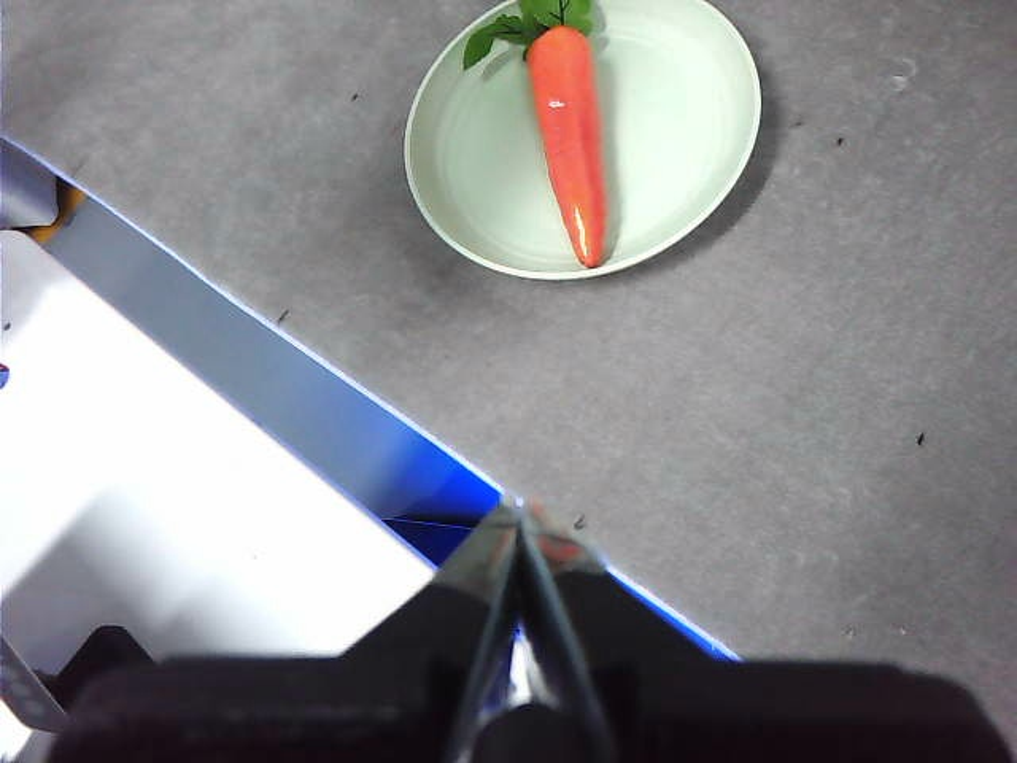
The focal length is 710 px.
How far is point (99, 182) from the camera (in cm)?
49.7
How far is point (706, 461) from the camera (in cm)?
34.7
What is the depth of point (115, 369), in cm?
44.2
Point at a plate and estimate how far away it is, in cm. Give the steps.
Position in the image: (676, 70)
Edges: (406, 139), (754, 139)
Apparent size = 754 - 406 = 348 px
True size: about 19.4 cm
Depth = focal length * true size / apparent size = 710 * 19.4 / 348 = 39.6 cm
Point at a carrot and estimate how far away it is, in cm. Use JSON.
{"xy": [552, 27], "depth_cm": 41.4}
